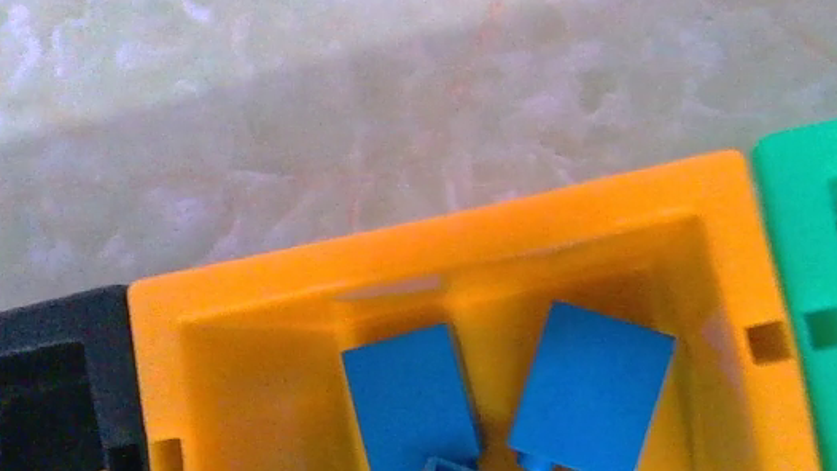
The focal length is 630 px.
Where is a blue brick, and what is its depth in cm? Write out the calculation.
Pixel: (599, 371)
Edges: (567, 467), (615, 318)
Span in pixels = √((615 − 567)² + (467 − 318)²) = 157 px
Real span ≈ 3.8 cm
Distance = focal length × real span ÷ span in pixels = 630 × 3.8 ÷ 157 = 15.2 cm
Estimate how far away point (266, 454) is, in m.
0.14
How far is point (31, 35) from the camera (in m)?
0.22
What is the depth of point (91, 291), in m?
0.12
